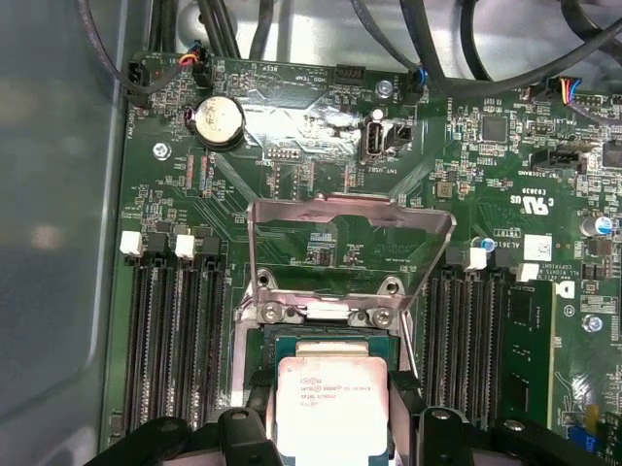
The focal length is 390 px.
depth to the raised metal load plate near (350, 243) (mm): 169
depth to the coin battery near (219, 121) (mm): 162
depth to the cpu near (330, 403) (mm): 145
depth to the point at (378, 82) (mm): 173
depth to the point at (259, 249) (mm): 166
depth to the point at (357, 85) (mm): 172
the point at (282, 124) depth (mm): 169
